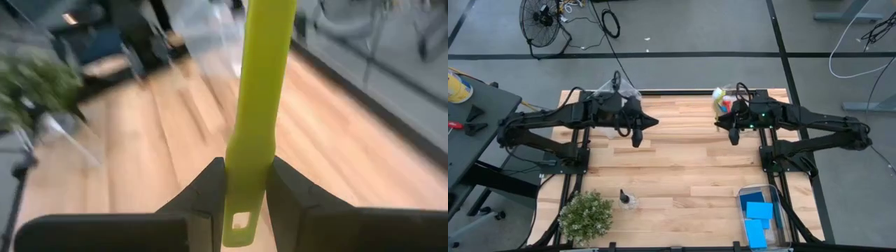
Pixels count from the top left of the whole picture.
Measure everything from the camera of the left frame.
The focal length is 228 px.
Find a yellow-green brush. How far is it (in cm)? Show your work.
Pixel: (258, 98)
Edges: (235, 120), (274, 126)
Apparent size = √((274 − 235)² + (126 − 120)²) = 39 px
True size ≈ 1.5 cm
Distance = focal length × true size ÷ apparent size = 228 × 1.5 ÷ 39 = 8.8 cm
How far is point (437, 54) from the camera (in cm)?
158.1
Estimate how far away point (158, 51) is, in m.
0.663
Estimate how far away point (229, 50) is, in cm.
50.8
